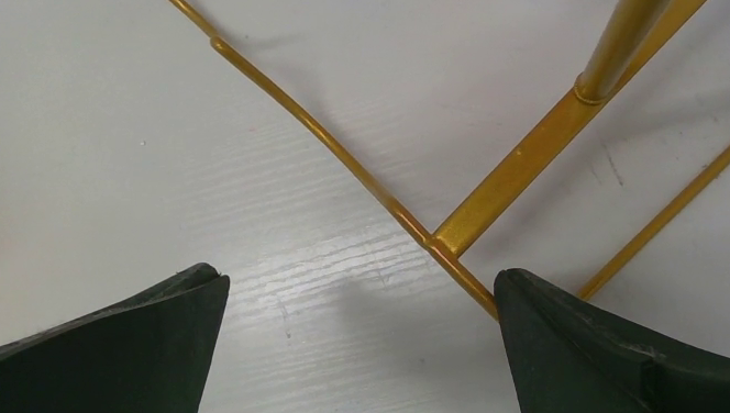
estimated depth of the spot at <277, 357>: 21.6 cm
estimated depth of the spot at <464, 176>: 21.0 cm
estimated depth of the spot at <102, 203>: 25.1 cm
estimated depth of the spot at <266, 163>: 23.3 cm
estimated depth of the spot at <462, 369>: 19.7 cm
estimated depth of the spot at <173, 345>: 11.0 cm
